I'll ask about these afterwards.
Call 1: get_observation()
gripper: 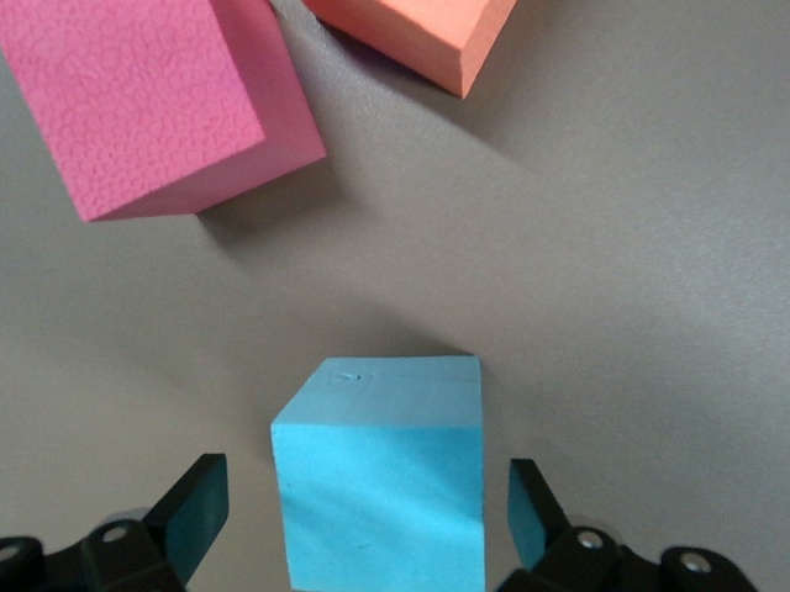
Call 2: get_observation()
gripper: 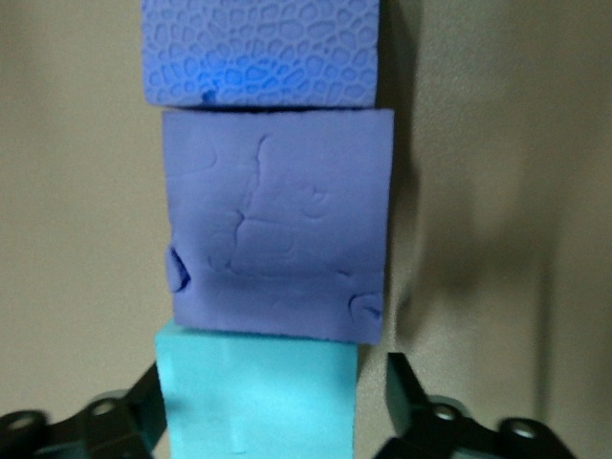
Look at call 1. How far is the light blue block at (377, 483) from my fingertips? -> 0.032 m.
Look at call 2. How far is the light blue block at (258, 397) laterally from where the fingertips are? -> Left 0.005 m.
